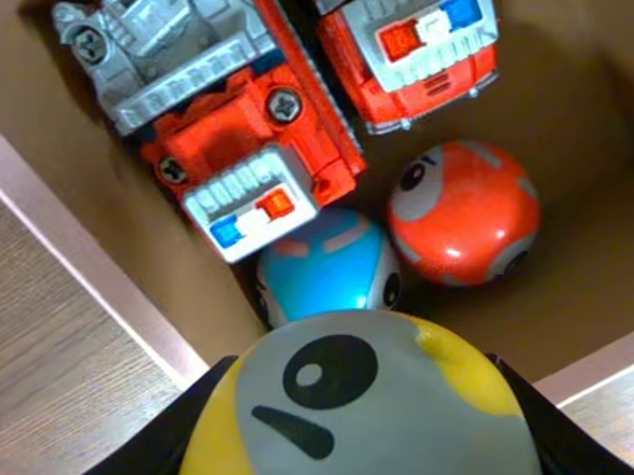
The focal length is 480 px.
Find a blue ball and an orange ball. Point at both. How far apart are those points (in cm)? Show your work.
Blue ball: at (328, 269), depth ~ 17.6 cm
Orange ball: at (466, 202), depth ~ 17.4 cm
Gap in the image plane ~ 5.6 cm
Depth gap = 17.6 - 17.4 = 0.2 cm
Total distance = sqrt(gap in the image plane**2 + depth gap**2) = sqrt(5.6**2 + 0.2**2) = 5.6 cm
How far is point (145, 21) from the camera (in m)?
0.138
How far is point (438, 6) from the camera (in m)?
0.129
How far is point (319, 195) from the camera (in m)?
0.156
